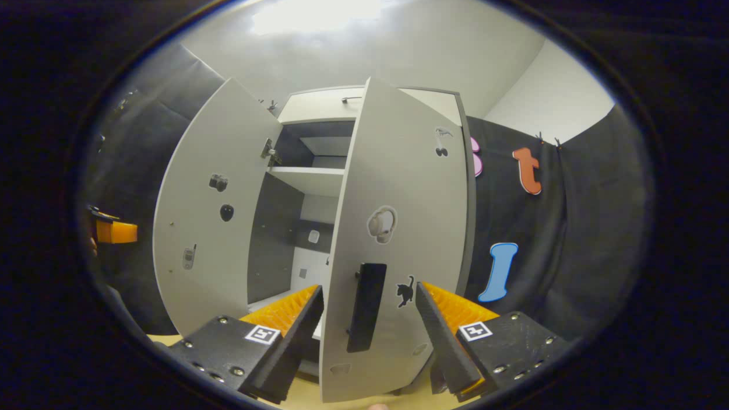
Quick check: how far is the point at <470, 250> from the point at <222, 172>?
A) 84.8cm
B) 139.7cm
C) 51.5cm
C
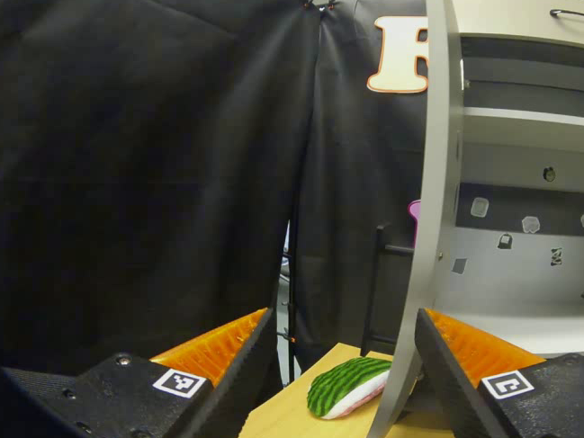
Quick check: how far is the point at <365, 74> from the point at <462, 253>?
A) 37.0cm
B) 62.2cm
B
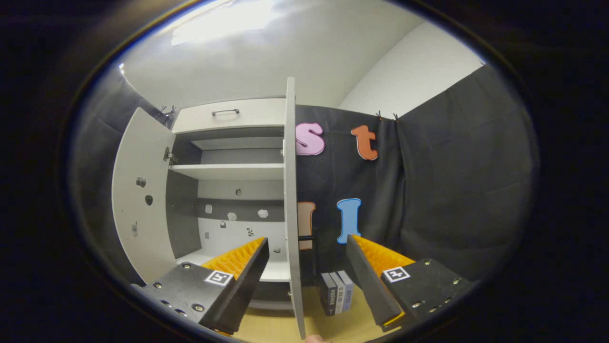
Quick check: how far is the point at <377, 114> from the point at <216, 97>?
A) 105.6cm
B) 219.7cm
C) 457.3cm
B
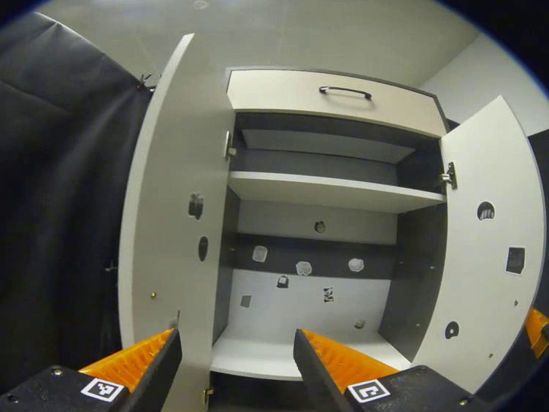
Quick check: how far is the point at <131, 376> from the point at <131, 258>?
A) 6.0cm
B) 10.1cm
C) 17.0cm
B
